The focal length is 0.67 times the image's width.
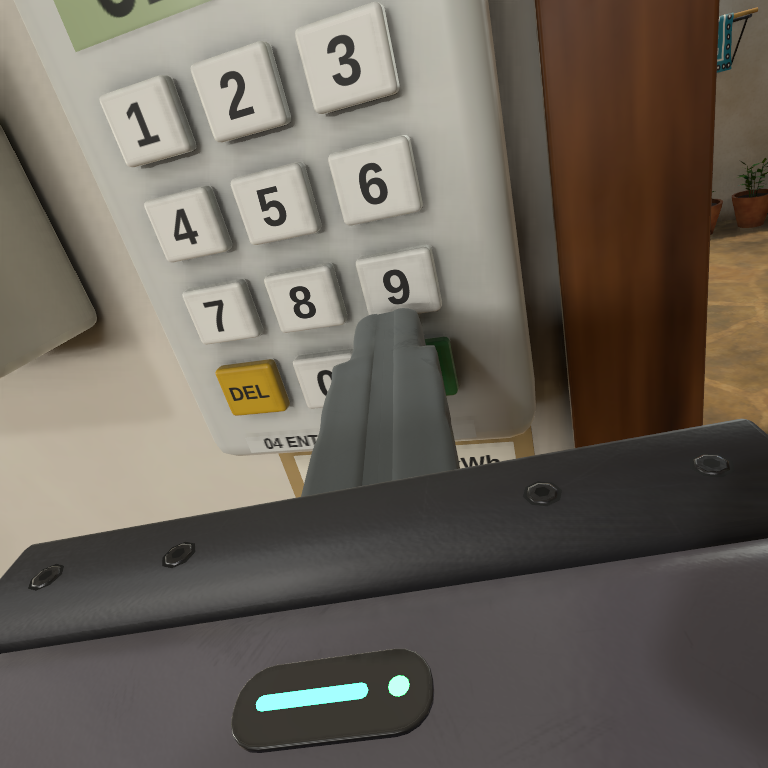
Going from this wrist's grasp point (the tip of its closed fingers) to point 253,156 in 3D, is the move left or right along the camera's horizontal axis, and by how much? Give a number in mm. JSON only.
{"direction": "left", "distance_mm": 50}

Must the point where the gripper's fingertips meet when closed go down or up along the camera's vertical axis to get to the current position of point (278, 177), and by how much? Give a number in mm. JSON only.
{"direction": "up", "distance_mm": 57}

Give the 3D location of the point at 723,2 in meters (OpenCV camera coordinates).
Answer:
(2.407, -2.704, 3.714)

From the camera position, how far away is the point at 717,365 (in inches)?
98.40

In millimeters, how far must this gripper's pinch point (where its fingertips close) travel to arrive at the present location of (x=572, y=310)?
87

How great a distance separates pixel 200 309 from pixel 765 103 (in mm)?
5178

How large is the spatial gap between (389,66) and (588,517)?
14.8cm

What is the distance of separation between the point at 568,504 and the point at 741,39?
5169 mm

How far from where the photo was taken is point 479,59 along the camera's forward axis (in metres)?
0.161

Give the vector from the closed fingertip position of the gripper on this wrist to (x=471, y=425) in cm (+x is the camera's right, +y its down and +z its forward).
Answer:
(3.3, 3.2, 3.5)

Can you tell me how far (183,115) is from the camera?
182mm

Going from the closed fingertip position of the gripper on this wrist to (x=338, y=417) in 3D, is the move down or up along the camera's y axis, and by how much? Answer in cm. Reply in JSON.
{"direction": "down", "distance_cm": 2.2}

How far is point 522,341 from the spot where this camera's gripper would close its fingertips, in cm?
5.4

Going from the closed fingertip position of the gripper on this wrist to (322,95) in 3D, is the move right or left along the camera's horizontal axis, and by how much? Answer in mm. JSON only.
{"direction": "left", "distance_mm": 23}

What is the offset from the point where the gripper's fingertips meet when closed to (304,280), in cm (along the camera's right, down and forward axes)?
(-3.3, -2.4, 1.1)

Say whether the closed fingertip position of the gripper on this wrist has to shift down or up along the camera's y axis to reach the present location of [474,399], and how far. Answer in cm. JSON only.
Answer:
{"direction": "down", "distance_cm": 2.1}

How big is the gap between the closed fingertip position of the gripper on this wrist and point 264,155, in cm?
8.1

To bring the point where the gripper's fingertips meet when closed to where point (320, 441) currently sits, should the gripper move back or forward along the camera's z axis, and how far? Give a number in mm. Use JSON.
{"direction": "back", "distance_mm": 72}

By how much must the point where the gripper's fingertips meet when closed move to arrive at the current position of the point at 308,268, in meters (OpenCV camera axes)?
(-0.032, -0.029, 0.011)

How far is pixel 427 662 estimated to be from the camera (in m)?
0.050
